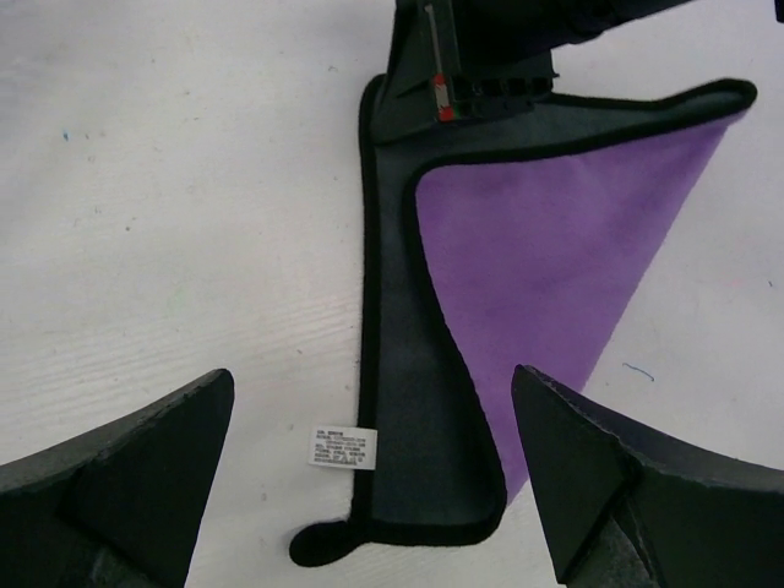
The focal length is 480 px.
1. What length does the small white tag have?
The longest side of the small white tag is approximately 1.4 inches.
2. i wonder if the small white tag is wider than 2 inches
Nope.
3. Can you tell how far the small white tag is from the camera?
The small white tag appears at a camera distance of 10.0 inches.
